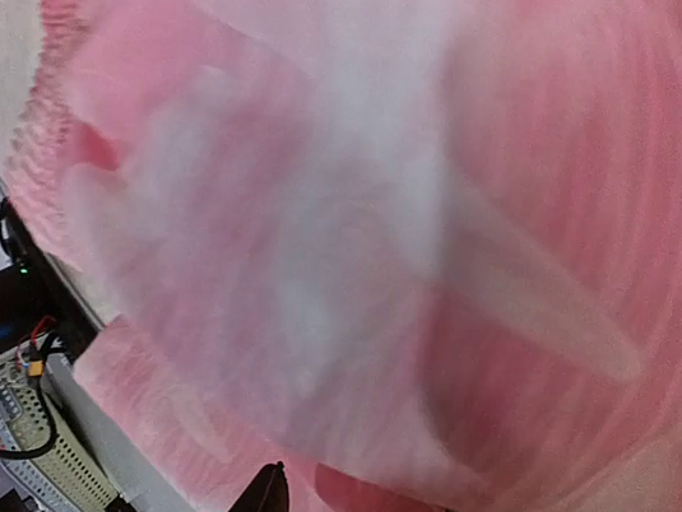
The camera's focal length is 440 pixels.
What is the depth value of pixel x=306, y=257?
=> 10.1 centimeters
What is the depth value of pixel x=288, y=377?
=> 11.6 centimeters
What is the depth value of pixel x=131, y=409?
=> 14.4 centimeters
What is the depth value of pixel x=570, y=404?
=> 7.0 centimeters
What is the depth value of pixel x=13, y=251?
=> 32.2 centimeters
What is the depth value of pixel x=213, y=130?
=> 10.7 centimeters
